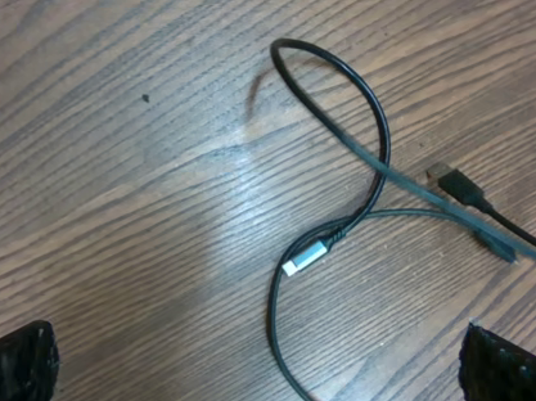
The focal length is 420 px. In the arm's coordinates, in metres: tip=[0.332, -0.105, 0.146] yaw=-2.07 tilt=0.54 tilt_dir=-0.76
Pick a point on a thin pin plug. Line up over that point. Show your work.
Thin pin plug: pixel (316, 249)
Where the gripper would land: (223, 270)
Gap right in the image ≈ 0.056 m
Gap up in the image ≈ 0.012 m
Image right, in the arm's axes = (cos(yaw), sin(yaw)) = (cos(-2.07), sin(-2.07)) = (-0.479, -0.878)
Image up, in the arm's axes = (-sin(yaw), cos(yaw)) = (0.878, -0.479)
Move = gap right · image right + gap up · image up = 0.056 · (-0.479, -0.878) + 0.012 · (0.878, -0.479) = (-0.016, -0.055) m
Target = tip + move = (0.332, -0.105) + (-0.016, -0.055) = (0.316, -0.160) m
Distance to move = √((-0.016)² + (-0.055)²) = 0.057 m
Lined up before moving (within 0.02 m)? 0.057 ≥ 0.02, so no
